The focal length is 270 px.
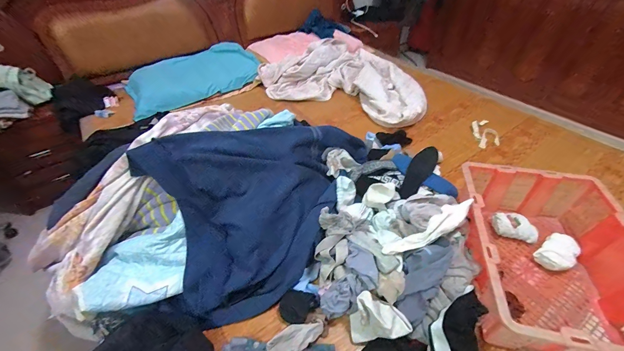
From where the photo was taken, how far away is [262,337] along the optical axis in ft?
1.989

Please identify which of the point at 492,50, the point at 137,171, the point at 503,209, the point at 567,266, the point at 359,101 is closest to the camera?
the point at 137,171

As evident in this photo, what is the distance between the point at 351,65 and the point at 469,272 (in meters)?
1.210

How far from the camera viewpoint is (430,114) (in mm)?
1235

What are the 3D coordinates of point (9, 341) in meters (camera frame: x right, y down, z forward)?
(-1.291, 0.706, 1.151)

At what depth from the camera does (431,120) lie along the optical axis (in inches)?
47.30

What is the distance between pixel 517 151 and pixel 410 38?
5.343ft

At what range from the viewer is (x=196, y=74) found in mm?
1425

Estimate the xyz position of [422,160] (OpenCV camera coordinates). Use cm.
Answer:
(37.2, -5.1, 91.1)

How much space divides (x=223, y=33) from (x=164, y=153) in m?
1.447

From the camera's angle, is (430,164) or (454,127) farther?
(454,127)

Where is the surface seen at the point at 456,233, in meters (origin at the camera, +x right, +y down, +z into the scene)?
(0.376, 0.152, 0.703)

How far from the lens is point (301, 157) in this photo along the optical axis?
30.78 inches

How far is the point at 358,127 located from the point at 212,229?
31.71 inches

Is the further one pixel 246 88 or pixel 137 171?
pixel 246 88

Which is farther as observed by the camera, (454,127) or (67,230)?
(454,127)

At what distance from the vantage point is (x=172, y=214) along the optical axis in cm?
63.7

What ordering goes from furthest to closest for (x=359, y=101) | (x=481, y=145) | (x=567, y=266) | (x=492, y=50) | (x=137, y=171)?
(x=492, y=50) > (x=359, y=101) > (x=481, y=145) > (x=567, y=266) > (x=137, y=171)

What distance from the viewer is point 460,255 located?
2.117 feet

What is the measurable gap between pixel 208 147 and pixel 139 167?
0.155 meters

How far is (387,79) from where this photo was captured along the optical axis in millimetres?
1397

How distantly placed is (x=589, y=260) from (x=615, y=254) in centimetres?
6.3

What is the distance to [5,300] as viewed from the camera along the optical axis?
1.141 m
